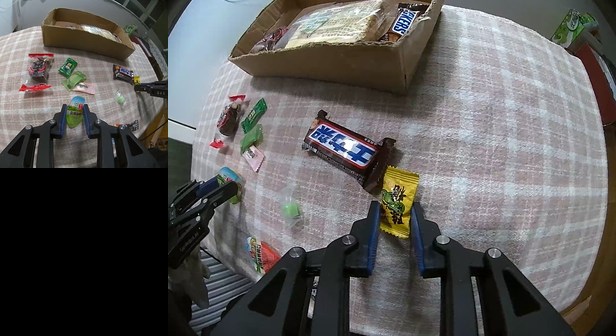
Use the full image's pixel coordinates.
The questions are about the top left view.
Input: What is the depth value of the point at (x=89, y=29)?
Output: 7.4 inches
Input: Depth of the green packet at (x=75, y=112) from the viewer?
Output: 4.4 inches
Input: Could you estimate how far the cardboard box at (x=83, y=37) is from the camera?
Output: 5.9 inches
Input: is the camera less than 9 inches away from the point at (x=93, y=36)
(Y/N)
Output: Y
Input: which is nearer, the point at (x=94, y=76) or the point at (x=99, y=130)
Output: the point at (x=99, y=130)
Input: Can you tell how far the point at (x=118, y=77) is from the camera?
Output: 7.7 inches
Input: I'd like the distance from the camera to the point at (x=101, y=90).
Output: 6.5 inches
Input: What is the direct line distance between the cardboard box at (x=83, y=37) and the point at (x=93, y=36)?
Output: 0.8 inches
